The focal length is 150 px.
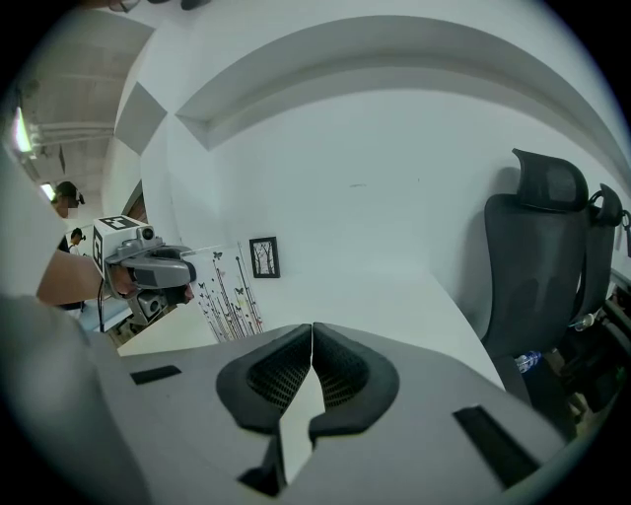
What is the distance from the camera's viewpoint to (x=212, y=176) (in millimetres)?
540

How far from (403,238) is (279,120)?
1.845 ft

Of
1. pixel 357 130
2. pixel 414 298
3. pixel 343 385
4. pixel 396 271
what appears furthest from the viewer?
pixel 396 271

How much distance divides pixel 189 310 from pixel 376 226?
62.1 centimetres

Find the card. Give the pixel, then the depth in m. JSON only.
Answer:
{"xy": [226, 291], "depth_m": 0.135}

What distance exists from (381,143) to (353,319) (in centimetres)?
47.0

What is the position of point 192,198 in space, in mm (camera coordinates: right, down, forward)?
(-479, -190, 473)

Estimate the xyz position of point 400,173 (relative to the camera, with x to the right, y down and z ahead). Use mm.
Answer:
(246, -212, 367)

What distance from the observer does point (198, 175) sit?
48.6 cm

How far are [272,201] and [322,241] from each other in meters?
0.223

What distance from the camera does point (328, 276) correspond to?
485mm

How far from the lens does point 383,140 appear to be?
0.354 metres

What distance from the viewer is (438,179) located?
1.104 feet

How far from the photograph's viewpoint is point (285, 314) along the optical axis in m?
0.336

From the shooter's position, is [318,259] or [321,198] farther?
[318,259]

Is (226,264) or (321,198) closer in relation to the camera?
(226,264)

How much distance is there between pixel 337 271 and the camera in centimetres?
49.7

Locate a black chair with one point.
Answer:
(537,257)

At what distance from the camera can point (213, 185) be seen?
0.550 m
